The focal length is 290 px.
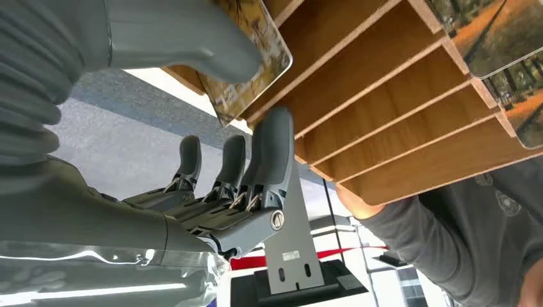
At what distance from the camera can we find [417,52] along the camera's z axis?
132 mm

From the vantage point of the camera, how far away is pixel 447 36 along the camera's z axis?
0.124 meters
